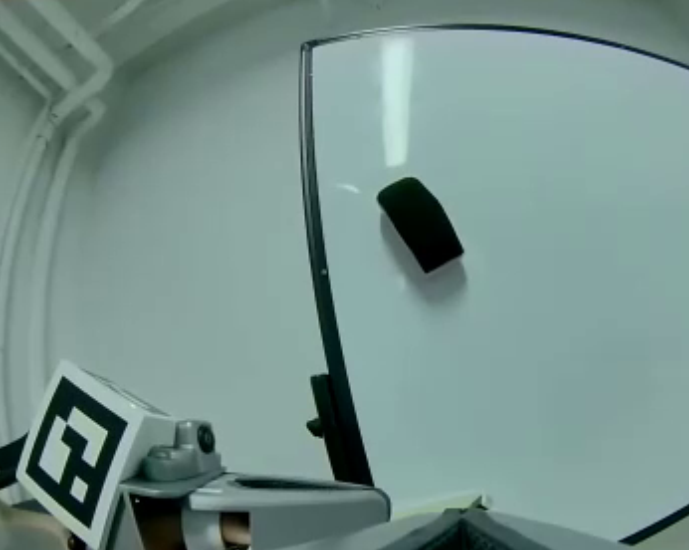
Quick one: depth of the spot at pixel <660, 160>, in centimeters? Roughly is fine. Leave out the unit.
32
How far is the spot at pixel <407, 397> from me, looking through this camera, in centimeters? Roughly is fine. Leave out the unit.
31
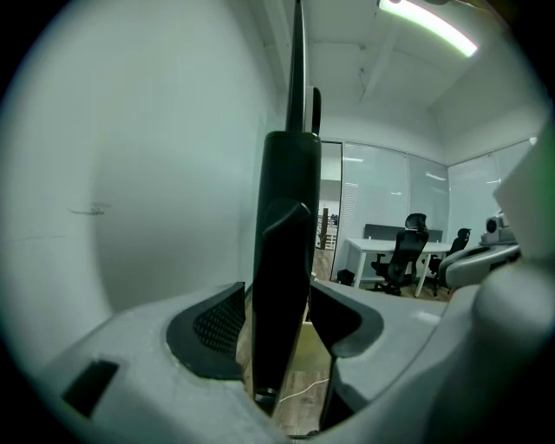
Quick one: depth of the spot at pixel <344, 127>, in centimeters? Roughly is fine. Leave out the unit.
188
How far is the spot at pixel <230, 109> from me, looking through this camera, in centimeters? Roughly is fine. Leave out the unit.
77
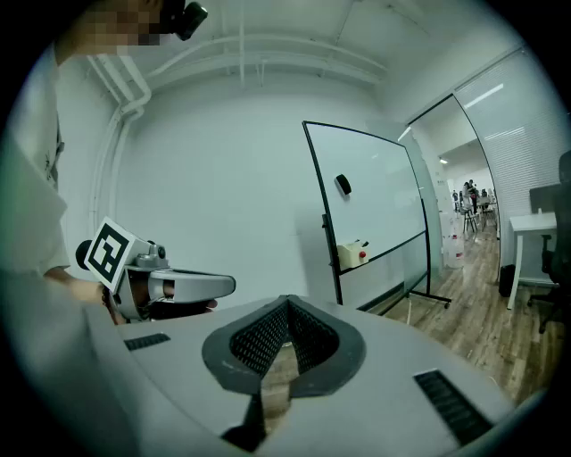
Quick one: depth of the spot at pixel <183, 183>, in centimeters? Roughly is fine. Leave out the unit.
100
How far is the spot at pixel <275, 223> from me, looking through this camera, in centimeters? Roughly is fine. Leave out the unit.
118
